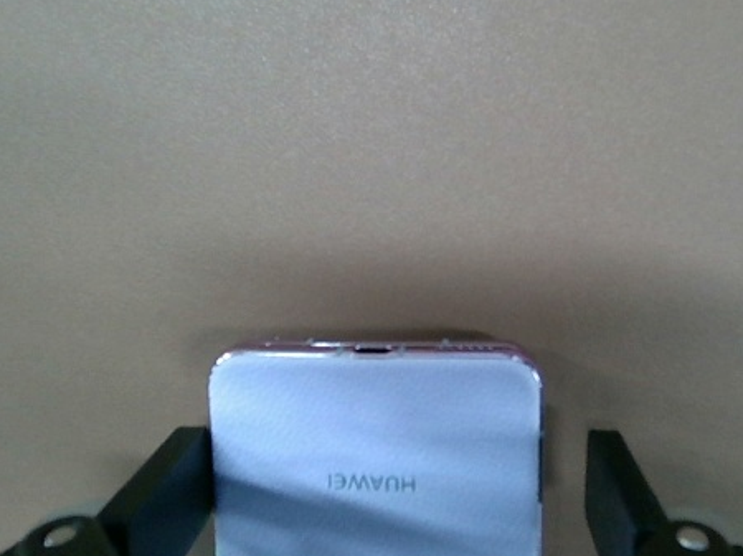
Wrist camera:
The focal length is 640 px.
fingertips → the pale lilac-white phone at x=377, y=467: 0.03 m
